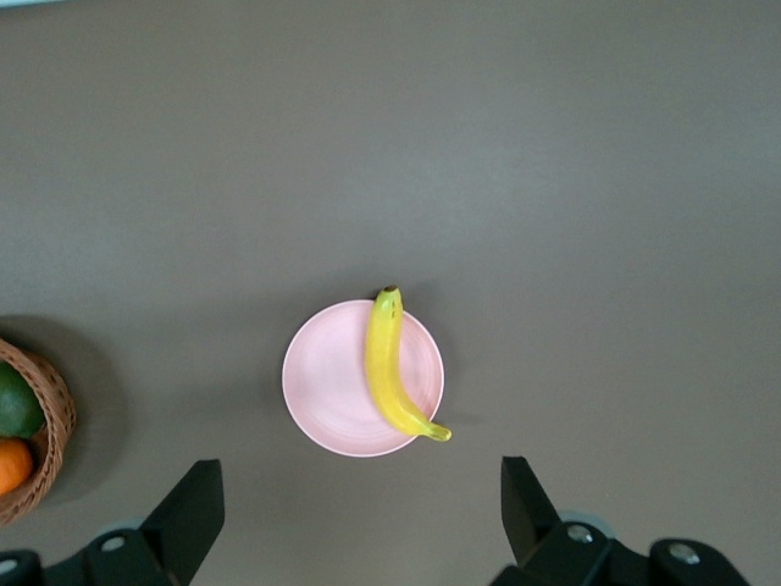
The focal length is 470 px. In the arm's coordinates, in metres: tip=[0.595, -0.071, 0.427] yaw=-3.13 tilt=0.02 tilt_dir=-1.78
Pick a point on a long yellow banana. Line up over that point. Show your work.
Long yellow banana: pixel (394, 403)
Where the gripper would land: (379, 315)
Offset right in the picture ~ 0.015 m
Offset up in the picture ~ -0.106 m
Picture right, in the arm's axes = (cos(yaw), sin(yaw)) = (cos(-3.13), sin(-3.13)) = (-1.000, -0.012)
Picture up, in the arm's axes = (-sin(yaw), cos(yaw)) = (0.012, -1.000)
Move = offset right * picture right + offset up * picture up = 0.015 * (-1.000, -0.012) + (-0.106) * (0.012, -1.000) = (-0.016, 0.106) m
Goal = tip + move = (0.595, -0.071) + (-0.016, 0.106) = (0.579, 0.035) m
Length of the move = sqrt((-0.016)**2 + 0.106**2) = 0.107 m
Already lined up (within 0.02 m)? 0.107 >= 0.02, so no
